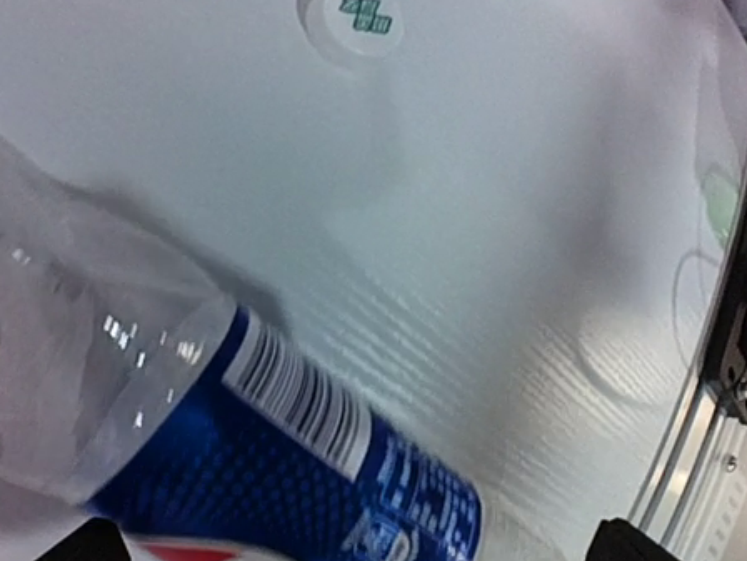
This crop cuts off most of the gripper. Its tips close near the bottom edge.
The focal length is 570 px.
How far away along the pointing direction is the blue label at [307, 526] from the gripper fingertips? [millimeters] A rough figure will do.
5 mm.
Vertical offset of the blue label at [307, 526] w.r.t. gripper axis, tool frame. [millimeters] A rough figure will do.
Up 3 mm.
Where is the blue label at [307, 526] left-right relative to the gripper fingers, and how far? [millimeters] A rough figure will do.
Left 9 mm.
